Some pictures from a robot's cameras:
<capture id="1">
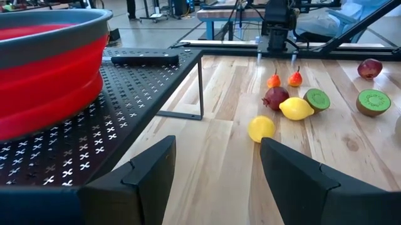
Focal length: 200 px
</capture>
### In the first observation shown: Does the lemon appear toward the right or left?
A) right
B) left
A) right

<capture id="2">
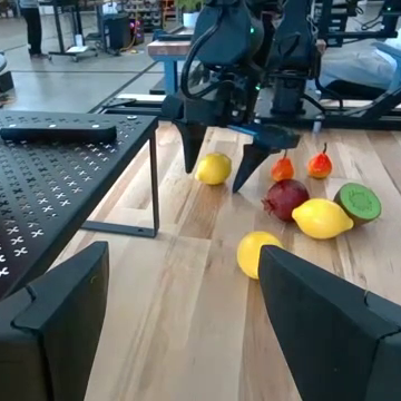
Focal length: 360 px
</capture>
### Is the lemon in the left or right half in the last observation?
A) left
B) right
B) right

